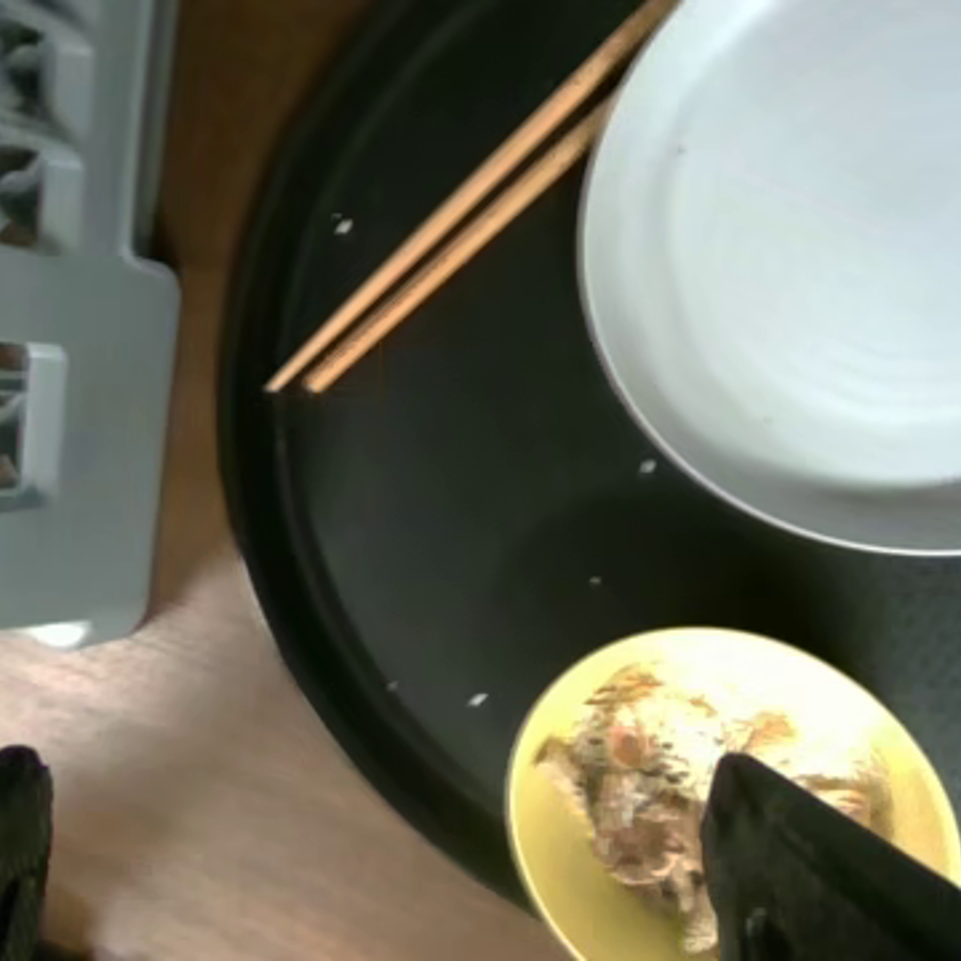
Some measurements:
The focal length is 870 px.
Input: is the yellow bowl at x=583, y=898 more right than the gripper fingers
Output: yep
Input: Can you see if the round black tray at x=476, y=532 is left of the fingertips?
Output: nope
Input: Advance the TCP 10 centimeters along its approach direction: would it remain short of the round black tray?
Output: yep
Input: How far above or below the gripper's pointing line does the yellow bowl sit in the in-hand camera? In cm, please. A rough figure will do. Tell me briefly.
Output: 15 centimeters down in the tool frame.
